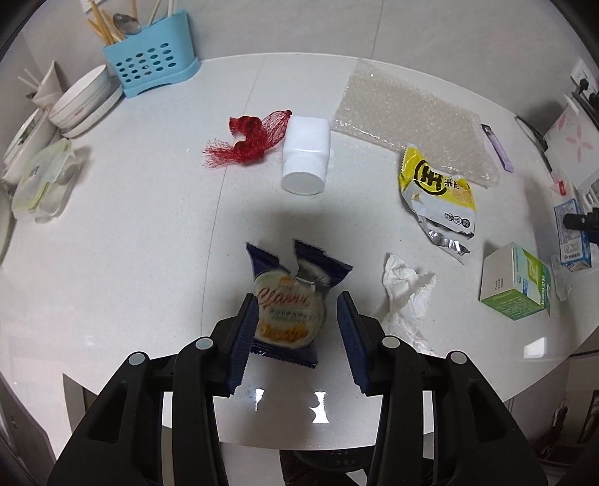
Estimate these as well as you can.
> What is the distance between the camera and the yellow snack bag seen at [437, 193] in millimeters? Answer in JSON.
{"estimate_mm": 209}
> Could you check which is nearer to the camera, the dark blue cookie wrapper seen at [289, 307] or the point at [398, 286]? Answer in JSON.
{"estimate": "dark blue cookie wrapper seen at [289, 307]"}
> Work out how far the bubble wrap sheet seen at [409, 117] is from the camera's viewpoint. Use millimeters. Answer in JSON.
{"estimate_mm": 260}
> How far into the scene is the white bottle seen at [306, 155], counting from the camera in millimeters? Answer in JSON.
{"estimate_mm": 183}
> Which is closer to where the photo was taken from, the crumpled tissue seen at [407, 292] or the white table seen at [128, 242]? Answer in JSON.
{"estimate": "crumpled tissue"}
